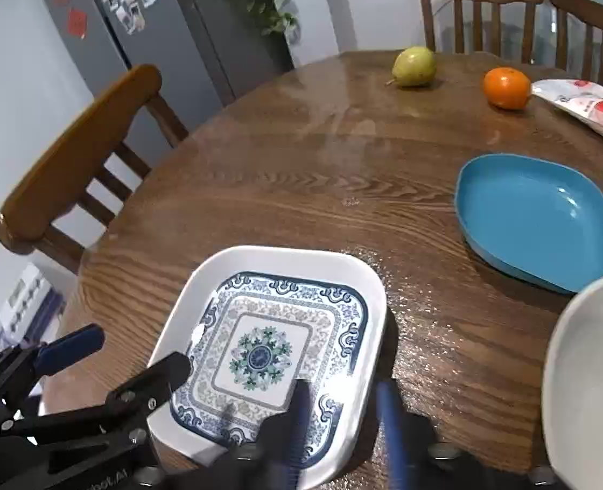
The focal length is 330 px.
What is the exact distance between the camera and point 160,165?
0.461 metres

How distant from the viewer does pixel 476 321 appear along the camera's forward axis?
0.590 feet

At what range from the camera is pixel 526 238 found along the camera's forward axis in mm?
203

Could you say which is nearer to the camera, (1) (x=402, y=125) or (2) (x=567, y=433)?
(2) (x=567, y=433)

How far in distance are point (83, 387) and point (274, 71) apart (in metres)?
1.391

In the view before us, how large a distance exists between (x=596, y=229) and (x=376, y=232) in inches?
6.96

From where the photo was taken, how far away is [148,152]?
1467mm

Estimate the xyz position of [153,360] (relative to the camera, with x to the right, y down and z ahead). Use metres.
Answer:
(-0.103, 0.073, 0.201)

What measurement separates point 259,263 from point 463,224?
5.66 inches

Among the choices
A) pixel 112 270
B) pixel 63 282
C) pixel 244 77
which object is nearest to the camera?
pixel 112 270

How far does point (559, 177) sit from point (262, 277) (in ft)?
0.838

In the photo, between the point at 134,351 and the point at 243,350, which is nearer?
the point at 243,350

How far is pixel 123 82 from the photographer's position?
0.500 m

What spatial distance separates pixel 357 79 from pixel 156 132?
3.878 ft

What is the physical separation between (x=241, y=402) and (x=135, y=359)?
0.384 ft

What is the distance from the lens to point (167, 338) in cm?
21.0

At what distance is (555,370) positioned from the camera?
104 millimetres

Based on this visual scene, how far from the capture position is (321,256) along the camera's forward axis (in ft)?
0.696

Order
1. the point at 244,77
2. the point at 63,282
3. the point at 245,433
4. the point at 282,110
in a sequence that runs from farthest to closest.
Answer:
1. the point at 63,282
2. the point at 244,77
3. the point at 282,110
4. the point at 245,433

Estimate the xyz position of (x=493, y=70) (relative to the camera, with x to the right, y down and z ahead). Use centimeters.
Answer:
(21.4, -22.1, 31.0)

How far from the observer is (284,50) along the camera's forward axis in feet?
4.282

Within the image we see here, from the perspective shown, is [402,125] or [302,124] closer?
[402,125]

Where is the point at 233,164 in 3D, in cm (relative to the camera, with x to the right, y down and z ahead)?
(-8.1, -9.6, 38.1)
